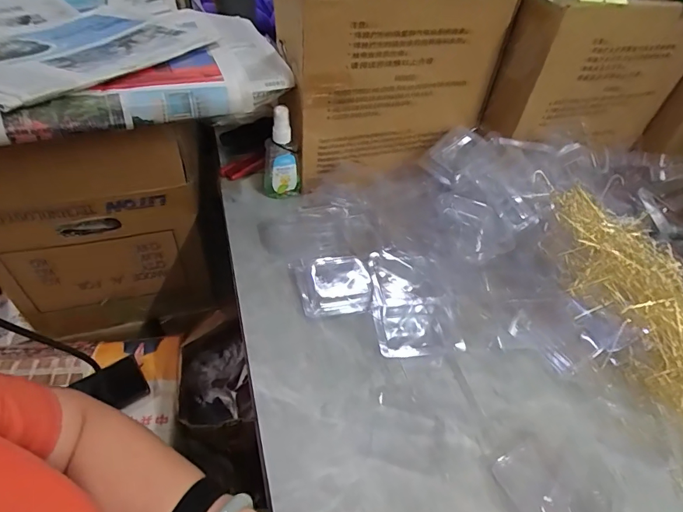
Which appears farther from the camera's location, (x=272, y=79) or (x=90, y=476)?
(x=272, y=79)

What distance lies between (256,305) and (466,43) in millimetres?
425

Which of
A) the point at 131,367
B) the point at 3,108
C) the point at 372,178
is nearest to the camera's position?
the point at 3,108

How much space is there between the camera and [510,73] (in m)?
0.594

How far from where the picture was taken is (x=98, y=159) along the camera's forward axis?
0.572 m

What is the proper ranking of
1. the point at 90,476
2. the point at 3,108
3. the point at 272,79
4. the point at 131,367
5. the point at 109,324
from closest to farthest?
the point at 90,476, the point at 3,108, the point at 272,79, the point at 131,367, the point at 109,324

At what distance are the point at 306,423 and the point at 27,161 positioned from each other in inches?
19.29

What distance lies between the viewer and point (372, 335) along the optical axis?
0.476 m

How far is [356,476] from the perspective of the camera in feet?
1.242

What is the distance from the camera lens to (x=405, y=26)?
50.4 centimetres

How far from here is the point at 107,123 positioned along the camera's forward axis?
460 millimetres

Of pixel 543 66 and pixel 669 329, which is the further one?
pixel 543 66

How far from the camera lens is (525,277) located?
498 millimetres

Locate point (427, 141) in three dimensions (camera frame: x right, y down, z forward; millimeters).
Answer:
(130, -173, 646)

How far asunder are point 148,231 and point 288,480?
0.476 metres

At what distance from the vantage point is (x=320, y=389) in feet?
1.425

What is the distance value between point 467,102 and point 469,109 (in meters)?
0.013

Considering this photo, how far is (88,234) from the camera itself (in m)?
0.662

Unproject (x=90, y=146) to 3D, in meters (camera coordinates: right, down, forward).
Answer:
(-0.328, -0.144, 0.557)

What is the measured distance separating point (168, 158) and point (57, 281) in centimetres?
30.3

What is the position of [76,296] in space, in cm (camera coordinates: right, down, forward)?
(-45.8, 7.0, 73.6)

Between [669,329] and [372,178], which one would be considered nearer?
[669,329]

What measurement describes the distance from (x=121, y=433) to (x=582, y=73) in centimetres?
66.6
